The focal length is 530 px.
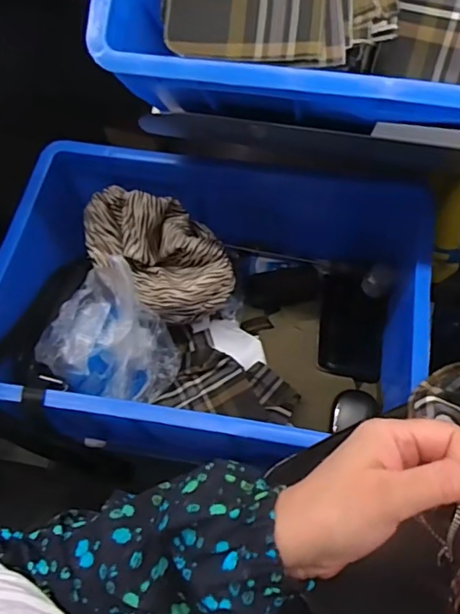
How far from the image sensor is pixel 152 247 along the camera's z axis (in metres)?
0.719

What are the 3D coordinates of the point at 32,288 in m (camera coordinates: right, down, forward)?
(-0.246, -0.022, 0.679)

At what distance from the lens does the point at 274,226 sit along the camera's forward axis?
2.724 ft

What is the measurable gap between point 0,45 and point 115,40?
0.358m

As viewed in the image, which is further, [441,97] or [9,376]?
[9,376]

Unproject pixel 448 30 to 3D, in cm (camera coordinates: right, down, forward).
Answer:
(21.4, -27.0, 50.8)

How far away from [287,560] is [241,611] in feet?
0.122

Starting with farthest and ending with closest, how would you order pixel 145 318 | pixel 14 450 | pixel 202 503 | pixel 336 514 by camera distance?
pixel 14 450
pixel 145 318
pixel 202 503
pixel 336 514

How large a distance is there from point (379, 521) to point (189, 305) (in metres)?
0.453

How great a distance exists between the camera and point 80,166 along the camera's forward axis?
2.483 ft

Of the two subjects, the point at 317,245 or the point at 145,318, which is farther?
the point at 317,245

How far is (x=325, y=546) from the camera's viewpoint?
267mm

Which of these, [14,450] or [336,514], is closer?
[336,514]

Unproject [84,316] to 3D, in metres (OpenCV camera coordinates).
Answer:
(-0.173, 0.013, 0.644)

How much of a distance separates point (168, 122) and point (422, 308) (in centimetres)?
38.3

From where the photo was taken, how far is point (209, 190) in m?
0.793

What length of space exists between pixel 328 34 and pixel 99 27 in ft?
0.649

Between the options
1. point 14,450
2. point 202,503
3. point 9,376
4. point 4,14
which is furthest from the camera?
point 14,450

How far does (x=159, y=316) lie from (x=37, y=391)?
0.586 feet

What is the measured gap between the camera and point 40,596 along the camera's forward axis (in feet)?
1.026

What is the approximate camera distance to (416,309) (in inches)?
22.71

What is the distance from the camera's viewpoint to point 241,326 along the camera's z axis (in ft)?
2.519

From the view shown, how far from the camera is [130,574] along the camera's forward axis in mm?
300
